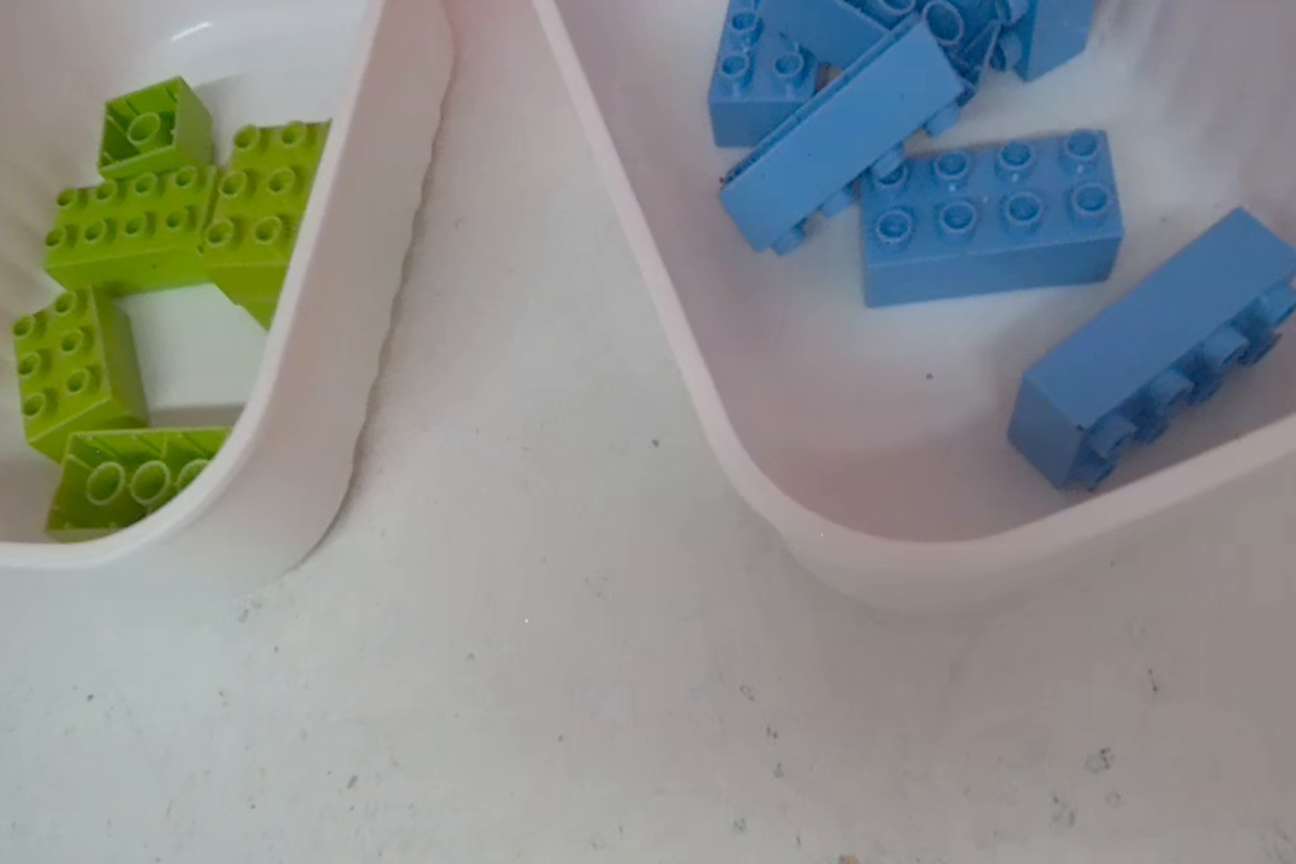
A tool is carried from the lime green lego at column 76, row 367 straight over to the blue brick at column 1145, row 361. Does it head left or right in the picture?

Right

The white tub at column 1274, row 95 would fall on which page of a book spread, left or right, if the image is printed mirrored?

Left

If the image were mistakenly rotated 180 degrees, which side of centre would the white tub at column 1274, row 95 land on, right or left?

Left

Assuming x increases rightward, does the blue brick at column 1145, row 361 have a smaller x-coordinate than the image's centre pixel?

No

